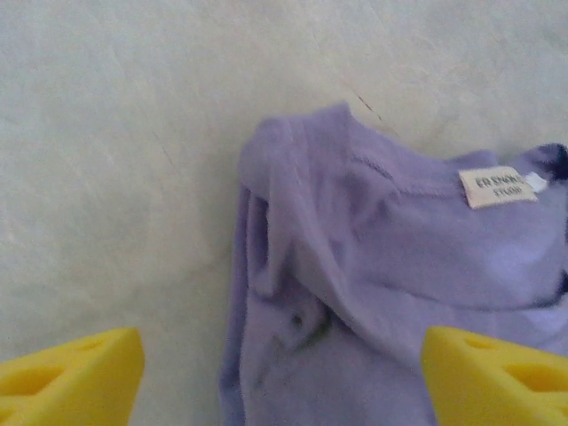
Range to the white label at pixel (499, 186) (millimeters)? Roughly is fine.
147 mm
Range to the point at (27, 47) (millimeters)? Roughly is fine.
110 mm
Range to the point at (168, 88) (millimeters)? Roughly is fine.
130 mm
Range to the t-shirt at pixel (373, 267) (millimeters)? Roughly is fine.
126 mm
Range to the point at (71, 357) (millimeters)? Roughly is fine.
74 mm
